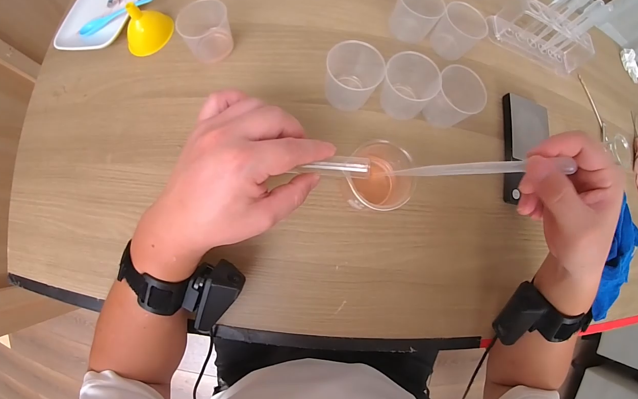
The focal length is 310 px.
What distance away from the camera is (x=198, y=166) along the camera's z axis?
18.8cm

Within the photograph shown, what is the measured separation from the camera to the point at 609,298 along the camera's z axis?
287mm

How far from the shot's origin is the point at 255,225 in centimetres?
21.2

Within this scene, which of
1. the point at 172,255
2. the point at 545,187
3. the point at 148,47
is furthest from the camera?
the point at 148,47

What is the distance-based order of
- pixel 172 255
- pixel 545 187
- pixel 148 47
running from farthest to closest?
pixel 148 47, pixel 172 255, pixel 545 187

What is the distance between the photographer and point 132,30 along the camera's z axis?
290mm

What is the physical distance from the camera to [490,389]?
0.28m

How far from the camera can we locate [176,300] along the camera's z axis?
0.730ft

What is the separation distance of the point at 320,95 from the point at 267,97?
2.20 inches

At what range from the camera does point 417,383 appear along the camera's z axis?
423 mm

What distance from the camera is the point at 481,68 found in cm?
34.7

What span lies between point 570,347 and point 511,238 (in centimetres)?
14.7

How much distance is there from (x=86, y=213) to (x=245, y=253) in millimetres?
201

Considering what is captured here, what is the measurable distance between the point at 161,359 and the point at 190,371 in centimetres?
92.3

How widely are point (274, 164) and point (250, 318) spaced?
0.585 feet

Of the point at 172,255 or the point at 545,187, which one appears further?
the point at 172,255

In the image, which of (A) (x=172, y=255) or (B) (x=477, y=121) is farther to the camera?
(B) (x=477, y=121)

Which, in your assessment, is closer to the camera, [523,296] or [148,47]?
[523,296]

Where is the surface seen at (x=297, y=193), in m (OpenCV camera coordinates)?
(-0.016, -0.004, 0.227)

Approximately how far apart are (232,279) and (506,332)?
236 millimetres

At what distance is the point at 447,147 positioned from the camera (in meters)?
0.33

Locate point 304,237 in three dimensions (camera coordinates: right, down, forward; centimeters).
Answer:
(-1.5, 3.8, 30.8)

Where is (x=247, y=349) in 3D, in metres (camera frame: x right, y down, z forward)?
(-0.112, 0.232, 0.439)
